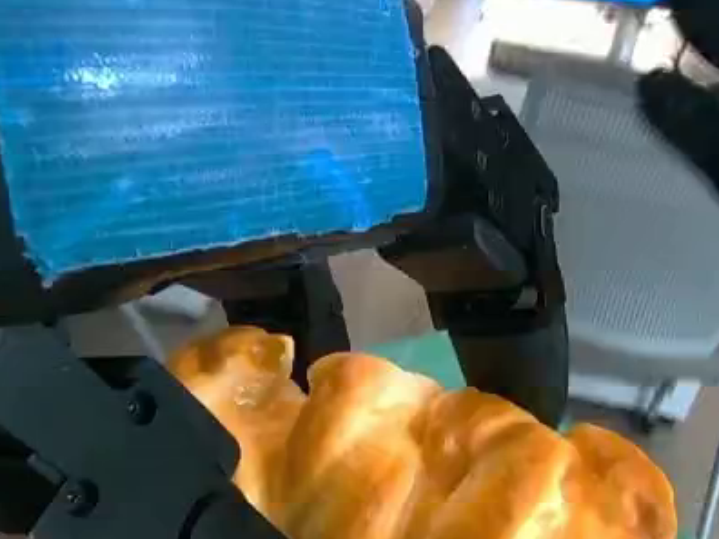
(1) Let me know the depth of the point at [616, 323].
Solution: 1.037 m
(2) What's the camera's distance to the point at [661, 322]?
Solution: 1.019 m
(3) What distance separates the point at [690, 363] from the camera?
Solution: 1.052 m
